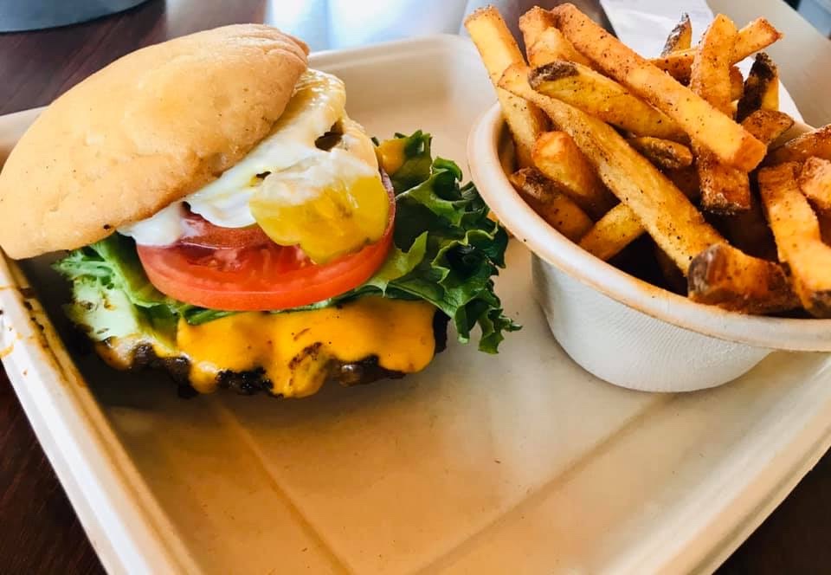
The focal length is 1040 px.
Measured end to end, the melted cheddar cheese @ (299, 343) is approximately 109 millimeters.
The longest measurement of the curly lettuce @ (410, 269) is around 150 millimeters.
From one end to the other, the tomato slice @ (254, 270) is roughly 76 millimeters.
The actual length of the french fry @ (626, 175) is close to 79 millimeters.
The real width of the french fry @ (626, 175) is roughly 14 millimeters.
